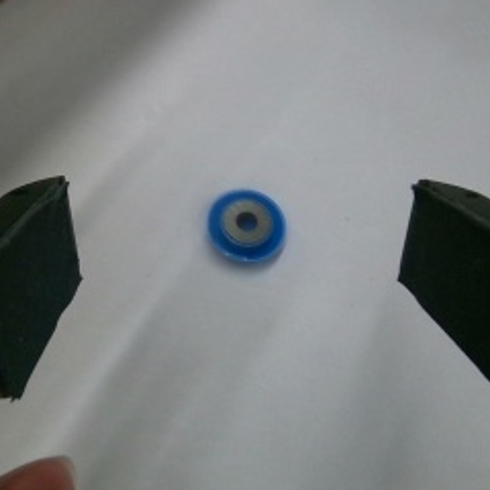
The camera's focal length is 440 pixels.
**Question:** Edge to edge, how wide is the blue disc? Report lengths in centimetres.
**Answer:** 2.8 centimeters

